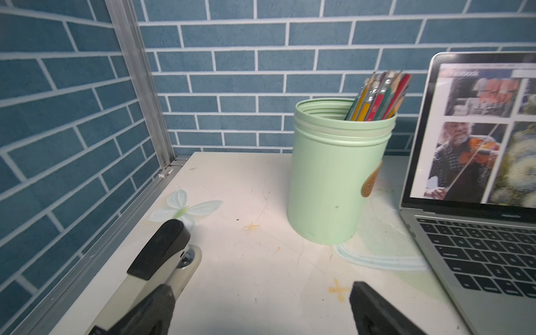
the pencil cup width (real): 9.8 centimetres.
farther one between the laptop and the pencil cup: The laptop.
